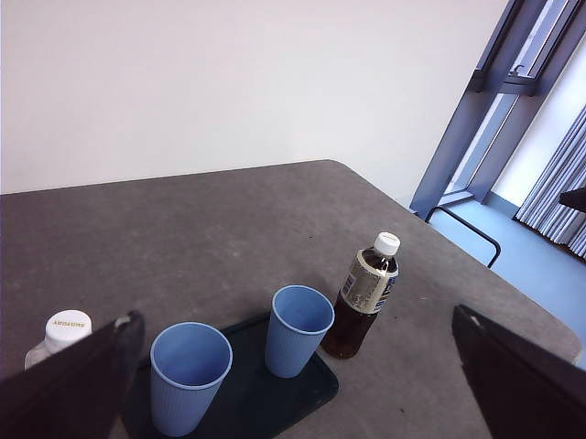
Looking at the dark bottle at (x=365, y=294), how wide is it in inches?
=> 2.5
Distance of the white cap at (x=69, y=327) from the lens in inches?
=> 12.0
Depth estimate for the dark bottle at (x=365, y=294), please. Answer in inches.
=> 22.5
